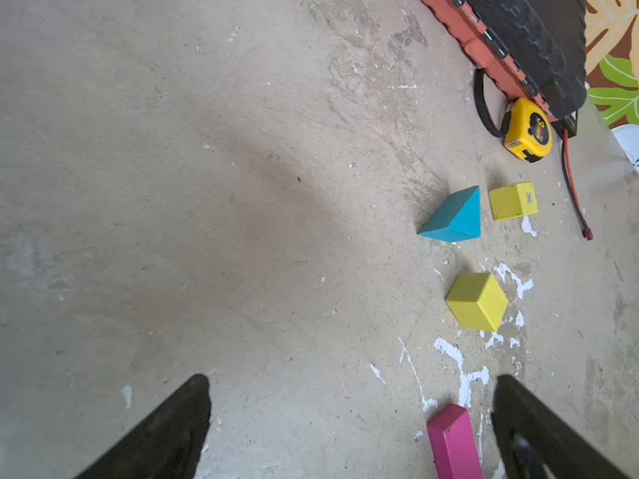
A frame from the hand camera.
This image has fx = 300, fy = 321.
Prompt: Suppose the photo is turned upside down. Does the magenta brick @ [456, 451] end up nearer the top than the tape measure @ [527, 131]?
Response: yes

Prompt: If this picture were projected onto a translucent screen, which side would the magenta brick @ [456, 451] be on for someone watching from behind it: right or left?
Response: left

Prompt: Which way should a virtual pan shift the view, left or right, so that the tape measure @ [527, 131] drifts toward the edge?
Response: left

